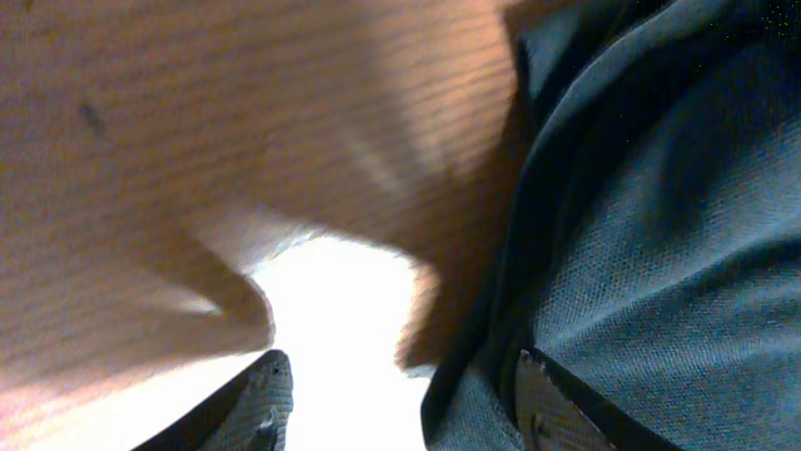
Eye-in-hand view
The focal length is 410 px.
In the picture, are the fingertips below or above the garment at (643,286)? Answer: below
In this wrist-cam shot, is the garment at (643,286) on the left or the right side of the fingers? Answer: right
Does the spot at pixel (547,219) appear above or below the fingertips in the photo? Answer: above
